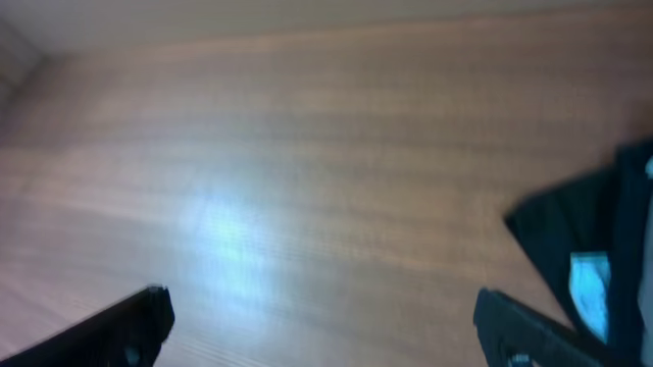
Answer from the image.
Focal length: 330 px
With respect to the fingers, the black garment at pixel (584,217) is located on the right.
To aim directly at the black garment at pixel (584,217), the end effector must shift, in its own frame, down.
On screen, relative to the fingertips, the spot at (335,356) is lower.
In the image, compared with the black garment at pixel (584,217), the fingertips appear lower.
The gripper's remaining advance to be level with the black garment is 0.202 m.
